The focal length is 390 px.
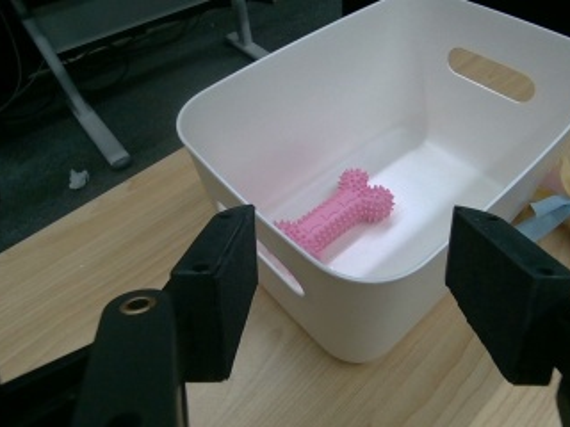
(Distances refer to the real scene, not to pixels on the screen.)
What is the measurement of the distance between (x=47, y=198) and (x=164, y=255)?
1.156m

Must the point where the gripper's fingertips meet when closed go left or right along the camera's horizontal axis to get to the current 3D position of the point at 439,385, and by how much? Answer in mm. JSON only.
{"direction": "right", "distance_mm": 92}

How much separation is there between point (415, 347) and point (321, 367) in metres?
0.073

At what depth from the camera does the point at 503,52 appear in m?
0.298

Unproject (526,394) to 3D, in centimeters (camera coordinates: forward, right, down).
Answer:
(25.8, 17.0, 12.8)

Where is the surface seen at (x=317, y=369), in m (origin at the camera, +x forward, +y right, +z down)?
(0.285, 0.025, 0.115)

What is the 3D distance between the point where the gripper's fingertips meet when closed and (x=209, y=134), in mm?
186

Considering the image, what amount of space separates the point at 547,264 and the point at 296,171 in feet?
1.015

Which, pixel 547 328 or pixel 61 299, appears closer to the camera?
pixel 547 328

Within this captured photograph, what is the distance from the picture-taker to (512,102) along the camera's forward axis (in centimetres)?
31.6

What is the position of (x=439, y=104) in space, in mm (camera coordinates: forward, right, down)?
(373, 153, -109)

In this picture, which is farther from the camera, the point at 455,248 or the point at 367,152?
the point at 367,152

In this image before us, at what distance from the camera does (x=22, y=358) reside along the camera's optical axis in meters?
0.310

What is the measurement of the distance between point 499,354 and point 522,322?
0.036 ft

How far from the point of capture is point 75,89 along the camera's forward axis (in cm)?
146.0

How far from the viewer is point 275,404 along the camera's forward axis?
273 mm

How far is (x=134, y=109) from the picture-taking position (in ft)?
5.205

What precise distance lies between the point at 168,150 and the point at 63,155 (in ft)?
1.201

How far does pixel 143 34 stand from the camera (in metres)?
1.938

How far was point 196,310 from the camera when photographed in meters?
0.072

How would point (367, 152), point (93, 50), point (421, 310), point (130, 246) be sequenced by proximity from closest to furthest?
point (421, 310) → point (130, 246) → point (367, 152) → point (93, 50)

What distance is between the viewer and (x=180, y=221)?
0.380 m

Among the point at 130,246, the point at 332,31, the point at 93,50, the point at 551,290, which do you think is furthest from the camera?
the point at 93,50

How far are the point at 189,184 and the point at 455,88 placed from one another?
278mm

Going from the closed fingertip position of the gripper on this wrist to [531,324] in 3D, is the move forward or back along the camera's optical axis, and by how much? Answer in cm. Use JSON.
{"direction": "back", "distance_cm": 4.6}

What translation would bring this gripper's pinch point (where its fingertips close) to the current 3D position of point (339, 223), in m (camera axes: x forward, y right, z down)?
(0.212, 0.027, 0.001)
